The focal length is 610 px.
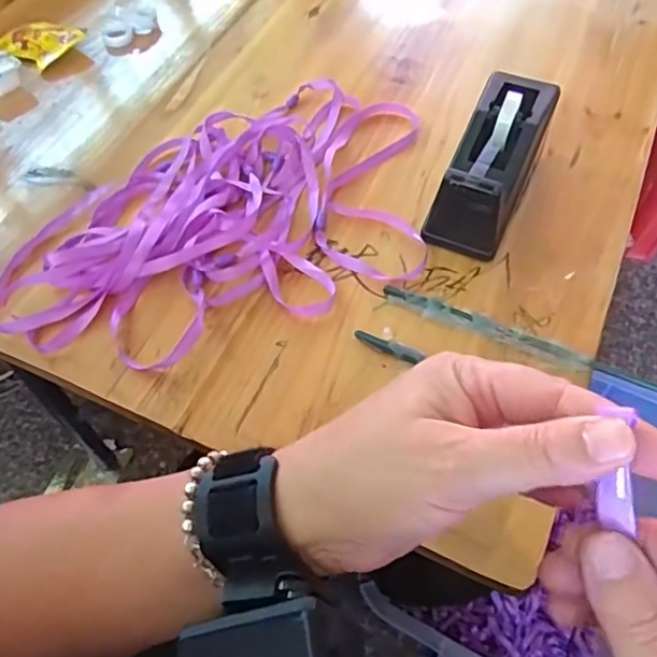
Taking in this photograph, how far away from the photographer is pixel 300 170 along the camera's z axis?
53.7 cm

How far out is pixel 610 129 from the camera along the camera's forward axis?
1.889ft

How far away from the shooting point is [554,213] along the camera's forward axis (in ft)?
1.69

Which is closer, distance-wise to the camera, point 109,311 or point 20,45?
point 109,311

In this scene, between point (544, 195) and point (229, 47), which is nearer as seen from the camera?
point (544, 195)

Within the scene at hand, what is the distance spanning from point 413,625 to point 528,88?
2.068 ft

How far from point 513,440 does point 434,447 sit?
0.084ft

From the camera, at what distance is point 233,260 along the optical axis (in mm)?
483

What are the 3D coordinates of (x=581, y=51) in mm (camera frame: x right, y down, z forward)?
(262, -290, 644)

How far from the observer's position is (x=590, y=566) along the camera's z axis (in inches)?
8.11

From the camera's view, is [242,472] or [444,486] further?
[242,472]

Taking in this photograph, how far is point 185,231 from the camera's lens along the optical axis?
492 millimetres

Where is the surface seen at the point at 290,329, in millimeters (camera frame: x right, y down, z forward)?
(-29, 1, 453)

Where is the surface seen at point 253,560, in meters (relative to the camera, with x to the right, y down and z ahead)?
(-0.029, 0.087, 0.232)

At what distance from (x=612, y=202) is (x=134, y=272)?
39.5 cm

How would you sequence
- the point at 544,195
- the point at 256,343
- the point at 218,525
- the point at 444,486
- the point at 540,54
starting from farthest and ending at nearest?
the point at 540,54
the point at 544,195
the point at 256,343
the point at 218,525
the point at 444,486

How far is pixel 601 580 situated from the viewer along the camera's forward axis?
203 millimetres

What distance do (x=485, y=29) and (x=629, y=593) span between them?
0.63 metres

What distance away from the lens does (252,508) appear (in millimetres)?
224

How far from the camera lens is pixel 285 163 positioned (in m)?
0.54

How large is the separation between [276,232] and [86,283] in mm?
156

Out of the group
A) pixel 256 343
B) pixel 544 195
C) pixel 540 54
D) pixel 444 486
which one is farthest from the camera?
pixel 540 54

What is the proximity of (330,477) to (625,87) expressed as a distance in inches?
22.38
